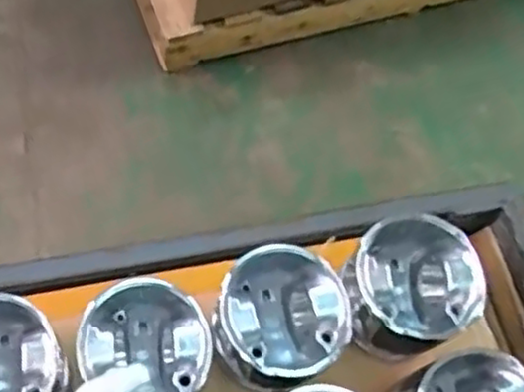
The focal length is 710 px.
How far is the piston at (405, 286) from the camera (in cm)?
55.4
